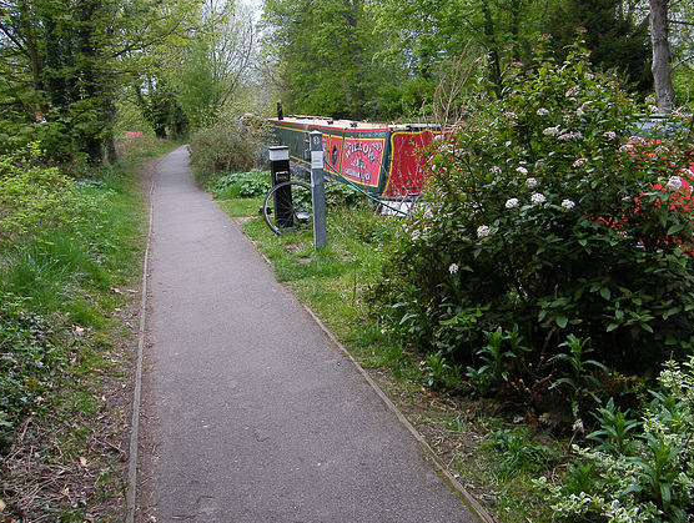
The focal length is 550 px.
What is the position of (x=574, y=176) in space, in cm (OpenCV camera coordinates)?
(147, -55, 353)

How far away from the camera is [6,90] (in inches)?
497

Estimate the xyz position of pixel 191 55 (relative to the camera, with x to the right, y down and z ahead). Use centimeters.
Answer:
(-797, -1059, 2855)

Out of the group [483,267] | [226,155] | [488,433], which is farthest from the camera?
[226,155]

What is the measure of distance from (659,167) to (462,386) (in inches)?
77.5

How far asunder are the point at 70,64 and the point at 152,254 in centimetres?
924

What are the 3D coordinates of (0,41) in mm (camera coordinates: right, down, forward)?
(-8443, -5365, 13679)

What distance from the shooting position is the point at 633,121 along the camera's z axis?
11.6 ft

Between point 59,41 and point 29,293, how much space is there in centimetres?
1210

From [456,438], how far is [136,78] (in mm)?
17533

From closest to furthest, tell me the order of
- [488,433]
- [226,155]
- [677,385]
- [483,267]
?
[677,385] < [488,433] < [483,267] < [226,155]

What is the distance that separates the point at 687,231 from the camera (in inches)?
128

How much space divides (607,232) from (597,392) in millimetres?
975

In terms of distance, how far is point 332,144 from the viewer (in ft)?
45.6

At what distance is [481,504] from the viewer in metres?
2.85

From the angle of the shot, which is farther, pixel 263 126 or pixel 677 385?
pixel 263 126

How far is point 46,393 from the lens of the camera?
12.6 feet

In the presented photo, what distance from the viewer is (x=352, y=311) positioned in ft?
18.7

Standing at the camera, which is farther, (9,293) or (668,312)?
(9,293)

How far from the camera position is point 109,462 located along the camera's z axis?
337 cm

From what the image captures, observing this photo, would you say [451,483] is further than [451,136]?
No

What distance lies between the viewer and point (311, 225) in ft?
31.0

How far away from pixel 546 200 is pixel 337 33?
2842 cm
